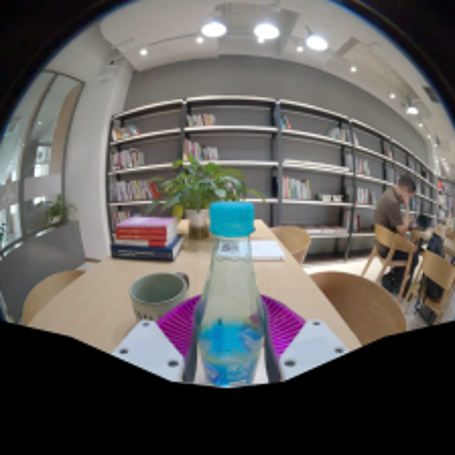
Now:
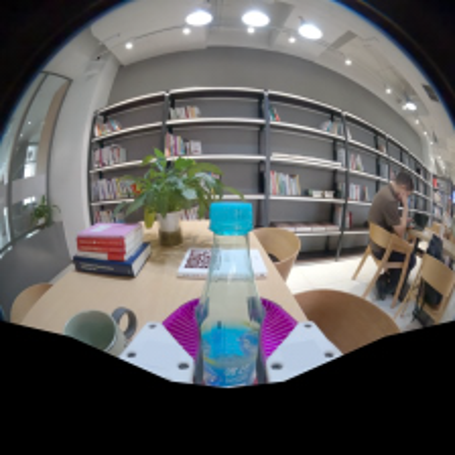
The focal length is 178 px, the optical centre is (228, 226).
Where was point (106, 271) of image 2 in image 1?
[146, 256]
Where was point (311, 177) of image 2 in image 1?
[321, 182]
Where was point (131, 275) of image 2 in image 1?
[170, 259]
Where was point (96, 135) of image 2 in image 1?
[114, 138]
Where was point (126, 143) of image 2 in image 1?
[145, 147]
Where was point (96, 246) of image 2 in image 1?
[136, 235]
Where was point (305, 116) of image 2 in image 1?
[315, 124]
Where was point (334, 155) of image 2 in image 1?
[342, 161]
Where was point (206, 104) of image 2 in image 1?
[221, 112]
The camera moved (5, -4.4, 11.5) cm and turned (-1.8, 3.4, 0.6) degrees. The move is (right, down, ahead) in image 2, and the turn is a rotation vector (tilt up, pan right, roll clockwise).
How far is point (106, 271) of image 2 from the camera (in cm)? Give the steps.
Same point in image 1: (146, 256)
Lens distortion: too large to triangulate
Depth ≈ 41.5 cm
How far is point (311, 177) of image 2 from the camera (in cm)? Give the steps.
Same point in image 1: (321, 182)
Lens distortion: too large to triangulate
Depth ≈ 208.7 cm
